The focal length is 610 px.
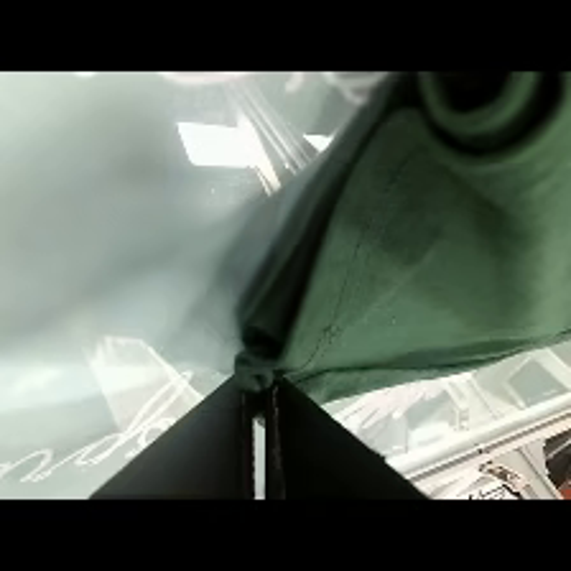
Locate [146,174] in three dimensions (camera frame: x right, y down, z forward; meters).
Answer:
(-0.021, -0.021, 0.108)

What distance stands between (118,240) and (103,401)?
0.06m

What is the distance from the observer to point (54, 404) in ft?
0.51

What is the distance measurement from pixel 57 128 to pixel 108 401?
9.0 cm

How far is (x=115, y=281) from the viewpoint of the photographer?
0.13 m

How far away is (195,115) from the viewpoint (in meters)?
0.10

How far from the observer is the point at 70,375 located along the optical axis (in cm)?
14.8

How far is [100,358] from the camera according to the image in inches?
5.81

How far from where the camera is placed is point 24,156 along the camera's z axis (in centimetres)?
9.6

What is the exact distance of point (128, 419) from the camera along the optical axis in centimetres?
17.8

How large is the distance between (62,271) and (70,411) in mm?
57

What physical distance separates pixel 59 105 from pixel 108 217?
26mm

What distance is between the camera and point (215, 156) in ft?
0.37

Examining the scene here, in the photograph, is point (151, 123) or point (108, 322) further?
point (108, 322)

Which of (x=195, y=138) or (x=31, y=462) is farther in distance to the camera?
(x=31, y=462)

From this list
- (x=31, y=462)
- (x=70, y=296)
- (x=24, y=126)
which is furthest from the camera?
(x=31, y=462)

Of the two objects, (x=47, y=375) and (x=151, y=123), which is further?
(x=47, y=375)

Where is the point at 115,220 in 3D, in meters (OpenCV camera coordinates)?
(-0.028, -0.014, 0.114)

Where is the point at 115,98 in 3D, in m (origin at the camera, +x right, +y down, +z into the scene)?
(-0.023, -0.030, 0.094)

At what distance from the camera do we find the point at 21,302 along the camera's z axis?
0.12 m

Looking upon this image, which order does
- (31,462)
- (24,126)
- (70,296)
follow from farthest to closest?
(31,462), (70,296), (24,126)

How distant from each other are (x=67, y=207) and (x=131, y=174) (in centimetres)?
1.3

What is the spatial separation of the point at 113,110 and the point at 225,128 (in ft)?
0.07
